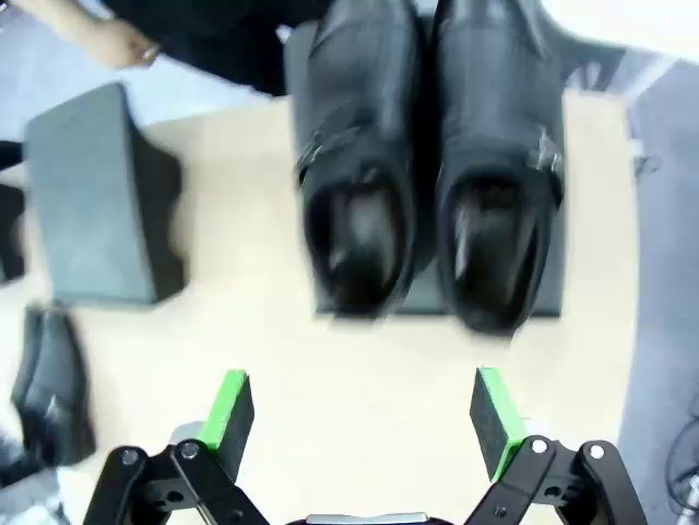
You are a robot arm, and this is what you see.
[request] Out of the point at (379, 58) and the point at (47, 398), which one is the farther away?
[reply] the point at (47, 398)
[request] How distant is the point at (366, 22) from the point at (601, 101)?
[reply] 26.7 centimeters
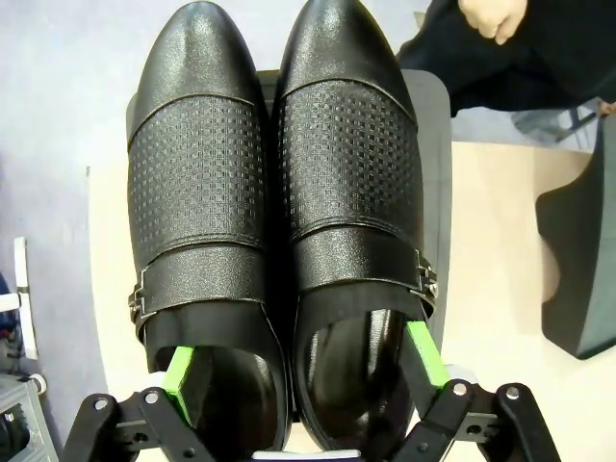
[request] Out of the point at (294, 270) and the point at (26, 121), which one is the farther away?
[reply] the point at (26, 121)
[request] How distant is the point at (260, 213) from the point at (514, 206)?
[reply] 31.8 centimeters
